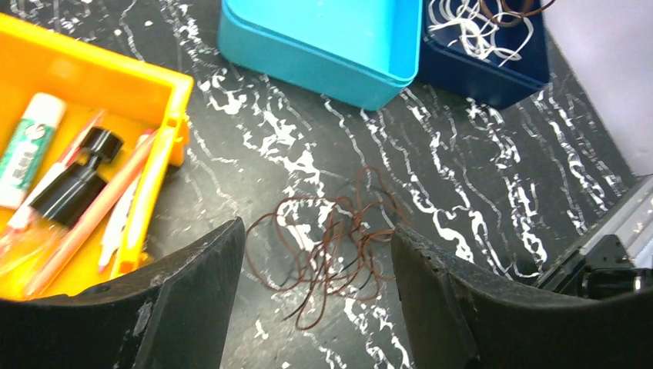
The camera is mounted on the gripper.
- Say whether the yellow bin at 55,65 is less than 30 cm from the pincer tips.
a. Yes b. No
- a. Yes
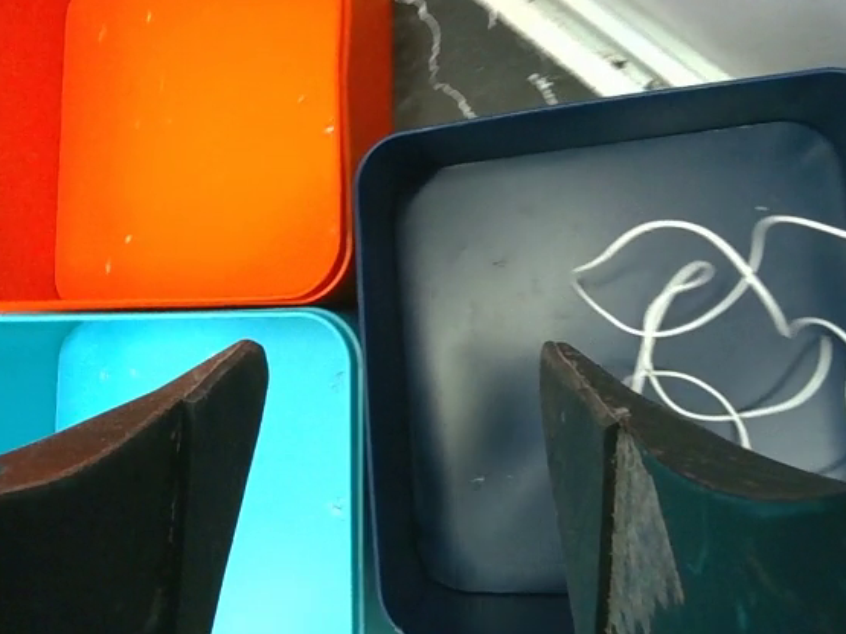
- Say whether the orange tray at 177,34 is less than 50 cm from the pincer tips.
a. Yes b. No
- a. Yes
